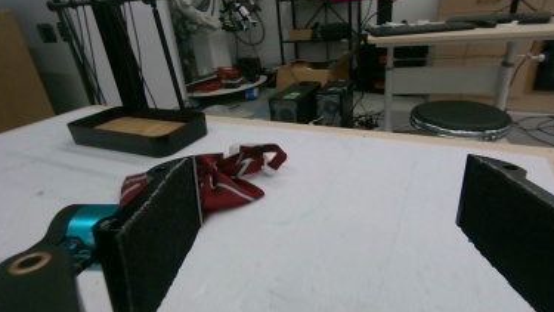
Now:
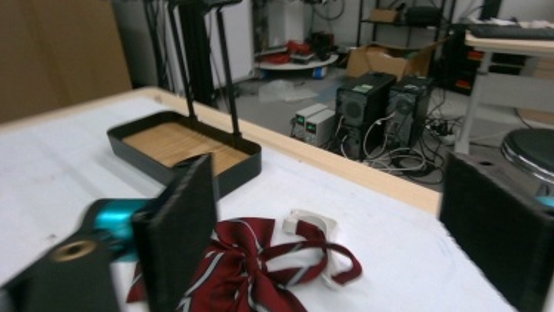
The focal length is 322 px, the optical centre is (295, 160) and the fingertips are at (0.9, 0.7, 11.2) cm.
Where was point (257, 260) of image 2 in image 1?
[213, 167]
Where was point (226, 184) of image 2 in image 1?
[181, 139]
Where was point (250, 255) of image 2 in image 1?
[208, 166]
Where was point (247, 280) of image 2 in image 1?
[208, 177]
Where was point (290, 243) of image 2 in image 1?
[235, 154]
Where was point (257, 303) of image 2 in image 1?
[218, 182]
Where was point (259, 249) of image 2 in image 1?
[214, 162]
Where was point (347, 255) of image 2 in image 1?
[276, 149]
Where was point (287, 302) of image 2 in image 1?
[239, 184]
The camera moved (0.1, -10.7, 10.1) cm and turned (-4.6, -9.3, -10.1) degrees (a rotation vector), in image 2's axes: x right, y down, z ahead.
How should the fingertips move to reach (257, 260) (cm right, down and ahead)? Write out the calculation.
Same point in image 1: (213, 167)
Lens distortion: small
Without the rotation = (213, 167) rotated by (4.6, 9.3, 10.1) degrees = (269, 132)
Shift in y = 132 - 260 = -128 px
Pixels from centre = 132 - 160 = -28 px
Depth = (focal length · move down - pixels from centre · move ahead) / shift = (322 · (-10.7) - (-28) · 10.1) / (-128) = (-3445.4 - (-282.8)) / (-128) = -3162.6 / (-128) = 24.7 cm
Right of the camera = (x - centre x) · depth / focal length = (257 - 295) · 24.7 / 322 = -2.9 cm
Down from the camera = (y - centre y) · depth / focal length = (260 - 160) · 24.7 / 322 = 7.7 cm
From the fingertips = (right, down, depth) - fingertips = (-2.9, 7.7, 24.7) - (0.9, 0.7, 11.2) = (-3.8, 7.0, 13.5) cm
Between the fingers? no
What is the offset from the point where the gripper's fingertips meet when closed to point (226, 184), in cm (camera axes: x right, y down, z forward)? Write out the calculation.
Same point in image 1: (181, 139)
Lens distortion: small
Without the rotation = (181, 139) rotated by (4.6, 9.3, 10.1) degrees = (243, 100)
Shift in y = 100 - 184 = -84 px
Pixels from centre = 100 - 160 = -60 px
Depth = (focal length · move down - pixels from centre · move ahead) / shift = (322 · (-10.7) - (-60) · 10.1) / (-84) = (-3445.4 - (-606)) / (-84) = -2839.4 / (-84) = 33.8 cm
Right of the camera = (x - centre x) · depth / focal length = (226 - 295) · 33.8 / 322 = -7.2 cm
Down from the camera = (y - centre y) · depth / focal length = (184 - 160) · 33.8 / 322 = 2.5 cm
From the fingertips = (right, down, depth) - fingertips = (-7.2, 2.5, 33.8) - (0.9, 0.7, 11.2) = (-8.1, 1.8, 22.6) cm
Between the fingers? no
